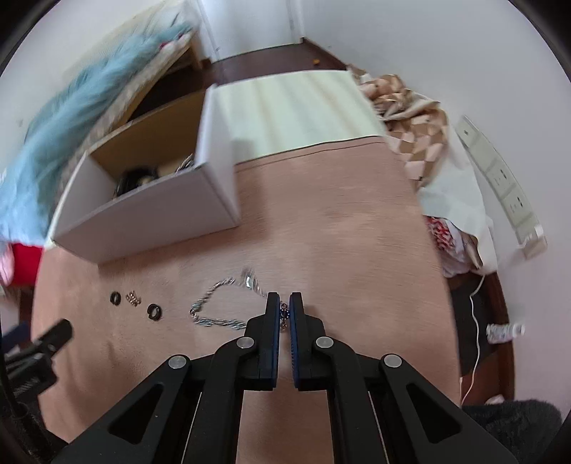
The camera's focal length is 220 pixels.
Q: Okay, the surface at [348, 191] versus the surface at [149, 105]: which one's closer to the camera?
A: the surface at [348, 191]
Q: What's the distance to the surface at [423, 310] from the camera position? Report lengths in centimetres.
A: 12.7 centimetres
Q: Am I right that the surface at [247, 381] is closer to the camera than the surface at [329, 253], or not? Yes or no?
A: yes
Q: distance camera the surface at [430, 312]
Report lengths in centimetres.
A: 12.5 centimetres
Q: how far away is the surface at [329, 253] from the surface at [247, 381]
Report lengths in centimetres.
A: 11.0 centimetres
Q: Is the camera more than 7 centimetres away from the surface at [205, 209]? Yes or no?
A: yes
